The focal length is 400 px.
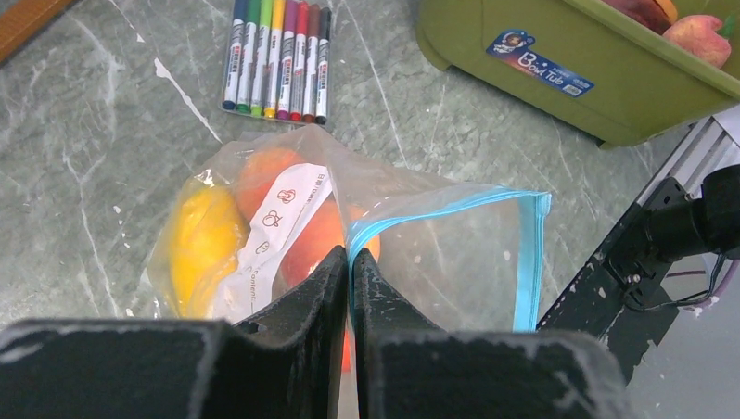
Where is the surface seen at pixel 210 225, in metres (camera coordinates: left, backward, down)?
(0.111, -0.278, 0.011)

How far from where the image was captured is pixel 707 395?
460 millimetres

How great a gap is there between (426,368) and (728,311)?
67.5 cm

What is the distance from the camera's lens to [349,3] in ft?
1.509

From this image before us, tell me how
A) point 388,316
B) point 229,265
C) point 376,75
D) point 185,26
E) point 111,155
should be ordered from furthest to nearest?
point 376,75, point 185,26, point 111,155, point 229,265, point 388,316

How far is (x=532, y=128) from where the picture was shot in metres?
0.498

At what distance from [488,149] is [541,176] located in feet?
0.248

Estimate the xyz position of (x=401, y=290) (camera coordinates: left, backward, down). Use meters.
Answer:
(-0.029, -0.376, 0.076)

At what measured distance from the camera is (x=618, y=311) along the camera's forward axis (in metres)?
0.454

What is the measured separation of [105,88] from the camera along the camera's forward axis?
339 mm

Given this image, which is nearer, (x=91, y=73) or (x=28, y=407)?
(x=28, y=407)

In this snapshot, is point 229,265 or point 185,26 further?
point 185,26

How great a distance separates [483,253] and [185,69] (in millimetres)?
344

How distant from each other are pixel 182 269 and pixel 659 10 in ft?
1.993

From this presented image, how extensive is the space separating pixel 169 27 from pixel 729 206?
57.8 centimetres

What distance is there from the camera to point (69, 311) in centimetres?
28.5

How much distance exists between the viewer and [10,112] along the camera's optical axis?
1.016ft

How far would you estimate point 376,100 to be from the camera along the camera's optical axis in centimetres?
43.1

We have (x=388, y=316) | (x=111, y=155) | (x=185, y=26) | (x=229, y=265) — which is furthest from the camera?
(x=185, y=26)

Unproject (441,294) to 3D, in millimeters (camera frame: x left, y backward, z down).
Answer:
(-70, -388, 82)

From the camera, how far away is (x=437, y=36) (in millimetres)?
438

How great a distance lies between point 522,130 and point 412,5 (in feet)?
0.677

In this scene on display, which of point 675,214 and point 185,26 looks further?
point 675,214
